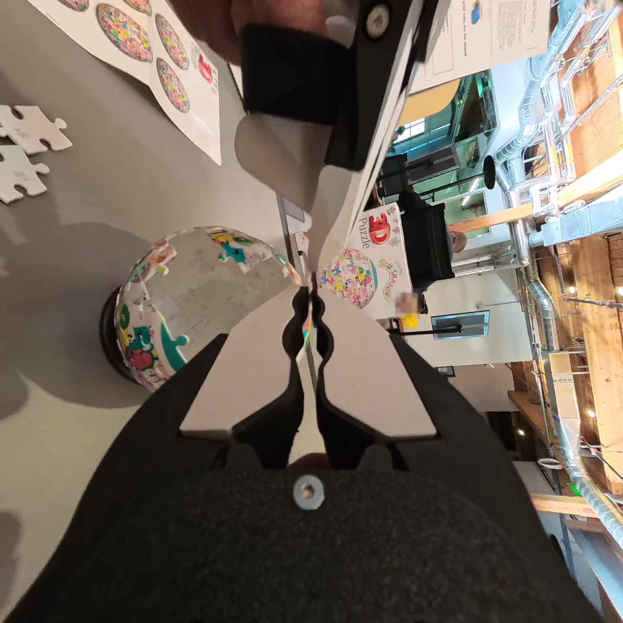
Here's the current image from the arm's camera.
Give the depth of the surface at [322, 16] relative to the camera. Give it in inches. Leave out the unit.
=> 3.4
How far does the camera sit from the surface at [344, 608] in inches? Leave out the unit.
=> 1.5
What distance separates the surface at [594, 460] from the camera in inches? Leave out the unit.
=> 169.7
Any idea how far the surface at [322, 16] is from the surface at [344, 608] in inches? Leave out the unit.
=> 5.8
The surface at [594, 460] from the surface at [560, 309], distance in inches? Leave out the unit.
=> 99.7
